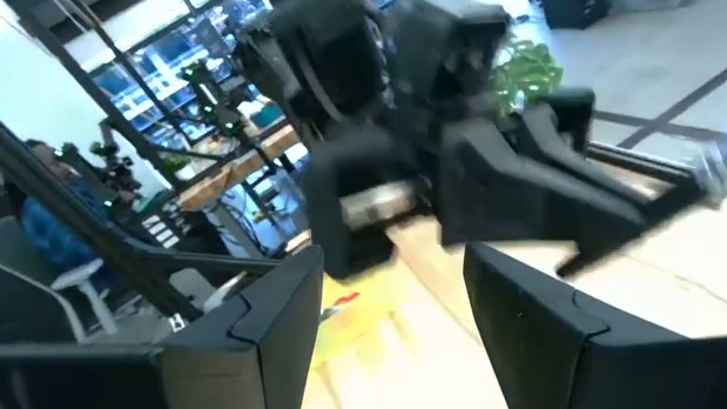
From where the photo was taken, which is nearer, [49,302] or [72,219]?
[72,219]

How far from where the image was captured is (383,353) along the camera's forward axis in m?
0.531

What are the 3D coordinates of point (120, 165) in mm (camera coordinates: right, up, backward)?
(-1254, 203, -1961)

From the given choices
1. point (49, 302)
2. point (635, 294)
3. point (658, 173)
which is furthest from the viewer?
point (49, 302)

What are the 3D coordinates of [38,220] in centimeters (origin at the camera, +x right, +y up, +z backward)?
(-145.8, -7.1, -170.3)

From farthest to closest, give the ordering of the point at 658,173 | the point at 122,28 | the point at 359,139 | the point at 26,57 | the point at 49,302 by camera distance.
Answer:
the point at 122,28 > the point at 26,57 > the point at 49,302 > the point at 658,173 > the point at 359,139

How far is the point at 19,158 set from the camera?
0.508 metres

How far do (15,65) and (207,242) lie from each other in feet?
9.906

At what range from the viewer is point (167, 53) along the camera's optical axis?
400.4 cm

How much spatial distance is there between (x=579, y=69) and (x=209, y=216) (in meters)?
2.605

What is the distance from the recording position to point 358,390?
503 millimetres

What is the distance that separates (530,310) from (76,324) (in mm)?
2402

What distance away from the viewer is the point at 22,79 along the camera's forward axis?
335.8 centimetres

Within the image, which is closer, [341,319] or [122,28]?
[341,319]

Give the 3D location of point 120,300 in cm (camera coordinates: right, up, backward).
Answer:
(-124.4, -49.0, -195.2)

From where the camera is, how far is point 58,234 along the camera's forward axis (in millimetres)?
1739

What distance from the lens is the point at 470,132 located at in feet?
0.537

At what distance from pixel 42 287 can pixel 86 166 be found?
656 millimetres

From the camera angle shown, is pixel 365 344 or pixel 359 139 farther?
pixel 365 344

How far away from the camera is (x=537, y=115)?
7.27 inches

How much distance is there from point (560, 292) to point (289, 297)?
5.4 cm

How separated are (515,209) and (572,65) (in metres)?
3.141

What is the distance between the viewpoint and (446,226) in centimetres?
17.4
